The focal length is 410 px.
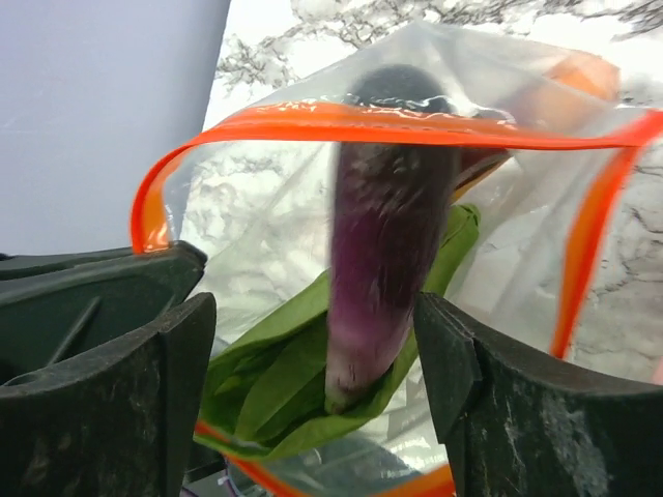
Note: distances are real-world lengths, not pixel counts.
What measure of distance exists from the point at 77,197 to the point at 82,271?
0.46 m

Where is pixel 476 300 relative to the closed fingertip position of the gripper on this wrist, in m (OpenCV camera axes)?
(0.119, 0.022, 0.172)

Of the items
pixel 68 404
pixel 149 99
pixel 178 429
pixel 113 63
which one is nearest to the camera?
pixel 68 404

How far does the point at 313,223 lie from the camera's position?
434mm

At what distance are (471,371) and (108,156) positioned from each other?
57.5 cm

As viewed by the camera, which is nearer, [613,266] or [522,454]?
[522,454]

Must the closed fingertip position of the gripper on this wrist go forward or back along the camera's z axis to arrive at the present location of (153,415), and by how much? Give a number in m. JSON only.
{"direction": "back", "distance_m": 0.054}

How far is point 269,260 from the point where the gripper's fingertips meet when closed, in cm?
33.0

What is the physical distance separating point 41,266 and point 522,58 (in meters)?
0.34

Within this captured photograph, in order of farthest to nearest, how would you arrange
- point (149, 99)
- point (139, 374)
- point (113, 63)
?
point (149, 99), point (113, 63), point (139, 374)

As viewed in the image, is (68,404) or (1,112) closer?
(68,404)

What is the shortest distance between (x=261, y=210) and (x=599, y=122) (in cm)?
34.4

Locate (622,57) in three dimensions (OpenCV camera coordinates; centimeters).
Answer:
(19.4, -13.0, 27.1)

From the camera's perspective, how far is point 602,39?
27.9cm

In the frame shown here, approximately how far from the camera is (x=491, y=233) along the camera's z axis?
1.042 feet

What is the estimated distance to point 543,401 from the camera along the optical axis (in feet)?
0.20

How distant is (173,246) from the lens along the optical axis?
0.481 ft

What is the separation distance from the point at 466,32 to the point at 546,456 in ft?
1.19

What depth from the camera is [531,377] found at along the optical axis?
0.07 m

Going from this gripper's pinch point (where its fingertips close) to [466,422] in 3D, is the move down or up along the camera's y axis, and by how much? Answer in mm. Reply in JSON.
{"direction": "down", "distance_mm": 23}

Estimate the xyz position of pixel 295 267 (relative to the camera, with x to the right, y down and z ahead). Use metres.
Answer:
(-0.041, 0.019, 0.446)

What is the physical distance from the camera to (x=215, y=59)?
0.61 m

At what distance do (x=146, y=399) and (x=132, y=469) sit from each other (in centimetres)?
1.4

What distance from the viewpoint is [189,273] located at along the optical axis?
0.14m

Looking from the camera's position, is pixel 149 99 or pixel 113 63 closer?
pixel 113 63

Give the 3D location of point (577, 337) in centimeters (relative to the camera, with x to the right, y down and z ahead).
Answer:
(16.7, 5.9, 27.6)

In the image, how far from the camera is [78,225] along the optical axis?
0.53 meters
